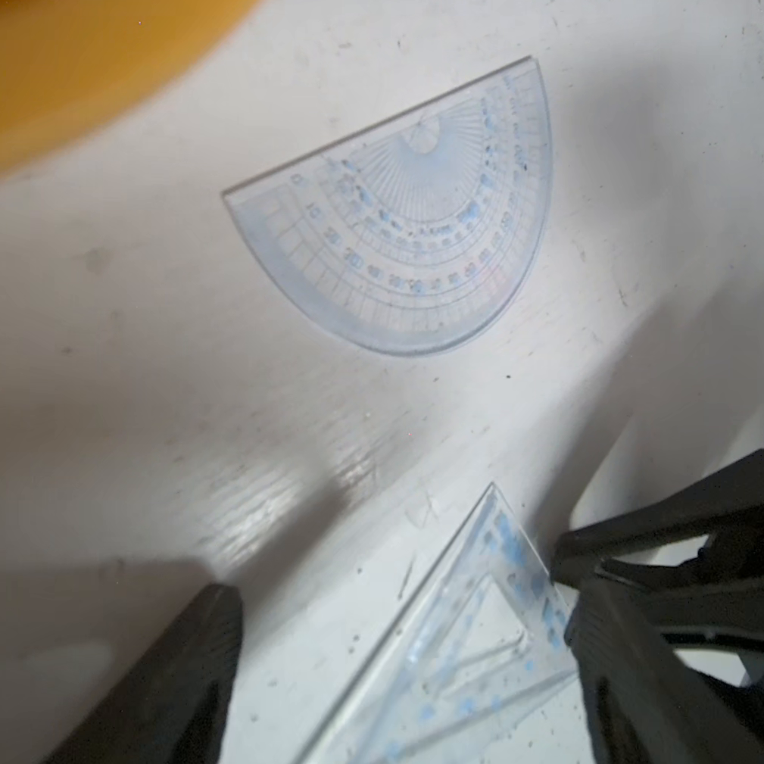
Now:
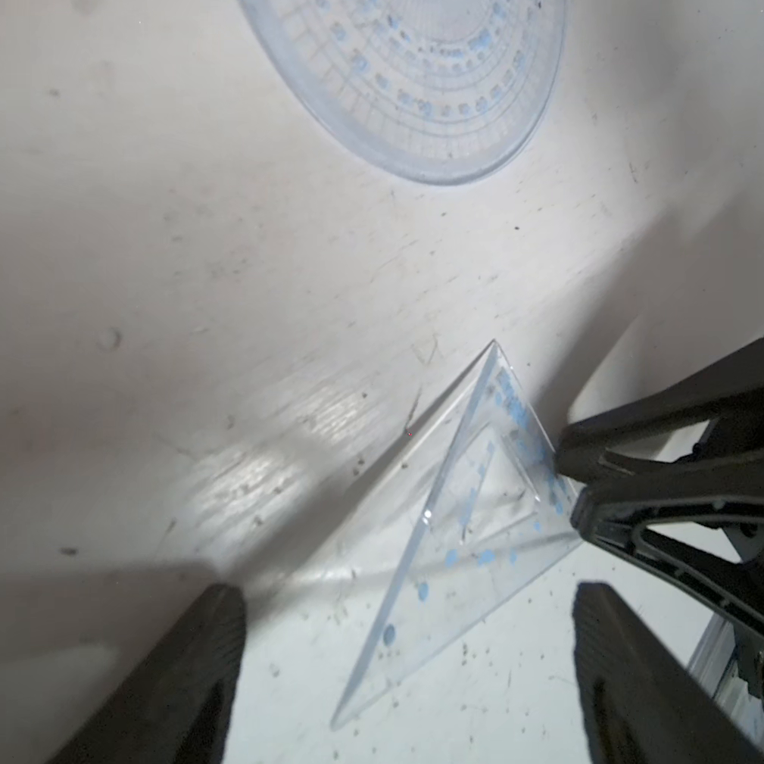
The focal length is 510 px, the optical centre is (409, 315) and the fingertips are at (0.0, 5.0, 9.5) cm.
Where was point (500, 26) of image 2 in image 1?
[488, 194]
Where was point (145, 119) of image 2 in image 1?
[150, 355]
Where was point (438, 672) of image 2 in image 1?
out of view
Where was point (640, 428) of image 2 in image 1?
[636, 540]
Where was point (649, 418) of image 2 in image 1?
[643, 532]
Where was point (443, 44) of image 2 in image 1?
[432, 223]
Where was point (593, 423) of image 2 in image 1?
[588, 533]
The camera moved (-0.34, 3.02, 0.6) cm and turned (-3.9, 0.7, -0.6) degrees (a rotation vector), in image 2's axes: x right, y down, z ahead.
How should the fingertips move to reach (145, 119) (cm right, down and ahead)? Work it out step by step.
In image 1: (150, 355)
Lens distortion: small
Corrected for the turn = (150, 355) rotated by (3.9, -0.7, 0.6) degrees = (143, 318)
Parallax in y = 318 - 119 = 199 px
Pixels from centre = 318 - 315 = 3 px
Depth = (focal length * move down - pixels from centre * move ahead) / parallax = (510 * 3.02 - 3 * 0.6) / 199 = (1540.2 - 1.8) / 199 = 1538.4 / 199 = 7.7 cm
Right of the camera ≈ -4.0 cm
Down from the camera ≈ -2.8 cm
Offset = (right, down, depth) - fingertips = (-4.0, -2.8, 7.7) - (0.0, 5.0, 9.5) = (-4.0, -7.8, -1.8) cm
Between the fingers? no
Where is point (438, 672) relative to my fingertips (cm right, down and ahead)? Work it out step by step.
In image 1: out of view, so can't triangulate
Depth by eye ≈ 13.7 cm
Right of the camera ≈ 0.8 cm
Down from the camera ≈ 9.0 cm
Offset = (right, down, depth) - fingertips = (0.8, 9.0, 13.7) - (0.0, 5.0, 9.5) = (0.8, 4.0, 4.2) cm
Between the fingers? no
